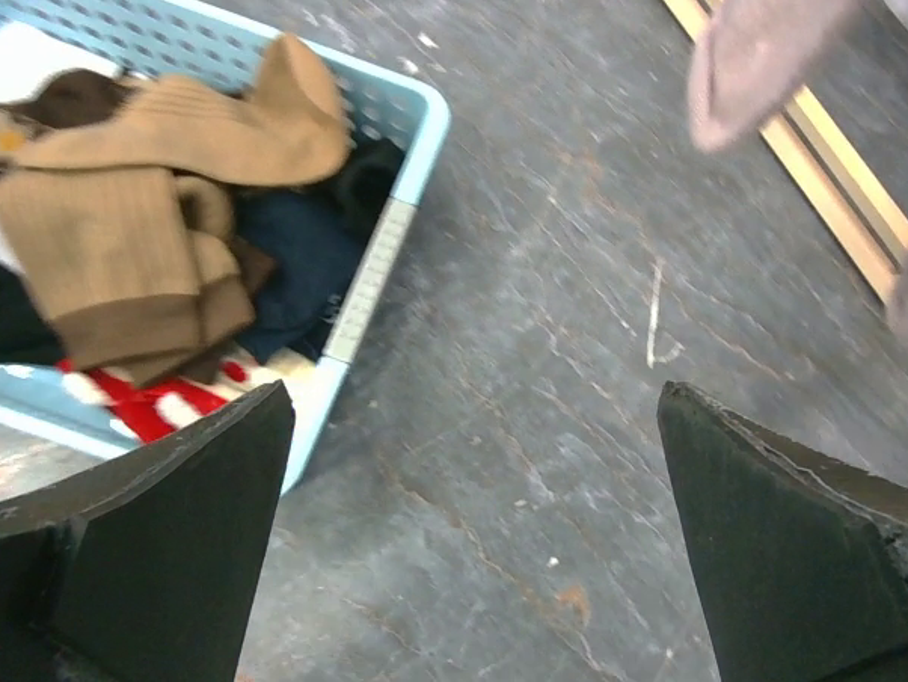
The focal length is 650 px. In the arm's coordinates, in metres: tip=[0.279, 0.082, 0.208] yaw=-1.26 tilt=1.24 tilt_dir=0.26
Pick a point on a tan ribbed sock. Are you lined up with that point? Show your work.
Tan ribbed sock: at (264, 139)
Going straight down, the gripper lands at: (419, 487)
Gap right in the picture ~ -0.086 m
Gap up in the picture ~ 0.163 m
Picture right, in the arm's axes = (cos(yaw), sin(yaw)) = (cos(-1.26), sin(-1.26)) = (0.306, -0.952)
Picture up, in the arm's axes = (-sin(yaw), cos(yaw)) = (0.952, 0.306)
Move = gap right * picture right + gap up * picture up = -0.086 * (0.306, -0.952) + 0.163 * (0.952, 0.306) = (0.129, 0.132) m
Goal = tip + move = (0.279, 0.082) + (0.129, 0.132) = (0.408, 0.214) m
Length of the move = sqrt(0.129**2 + 0.132**2) = 0.185 m
Lined up (within 0.02 m)? 0.185 >= 0.02, so no
